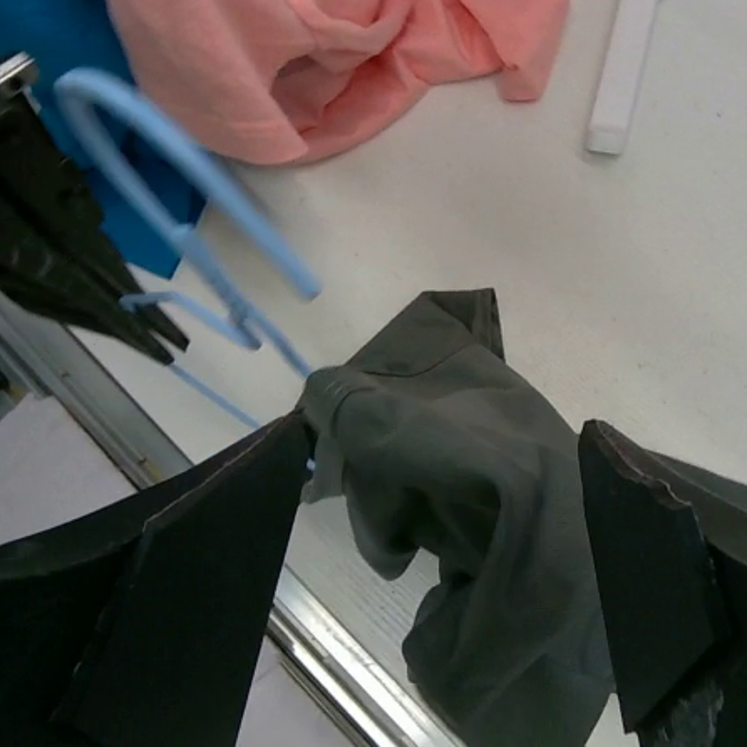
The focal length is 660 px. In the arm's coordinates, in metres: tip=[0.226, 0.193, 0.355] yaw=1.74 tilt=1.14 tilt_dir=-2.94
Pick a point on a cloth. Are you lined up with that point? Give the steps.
Cloth: at (285, 51)
Spot straight below the gripper: (487, 492)
Offset right in the picture ≈ -0.125 m
Offset up in the picture ≈ 0.269 m
Picture right, in the arm's axes = (cos(yaw), sin(yaw)) = (cos(1.74), sin(1.74)) = (-0.168, 0.986)
Picture up, in the arm's axes = (-sin(yaw), cos(yaw)) = (-0.986, -0.168)
Move = offset right × picture right + offset up × picture up = -0.125 × (-0.168, 0.986) + 0.269 × (-0.986, -0.168) = (-0.244, -0.168) m
New position = tip + move = (0.226, 0.193) + (-0.244, -0.168) = (-0.018, 0.025) m
Length of the move = √((-0.244)² + (-0.168)²) = 0.296 m
Lined up (within 0.02 m)? 0.296 ≥ 0.02, so no
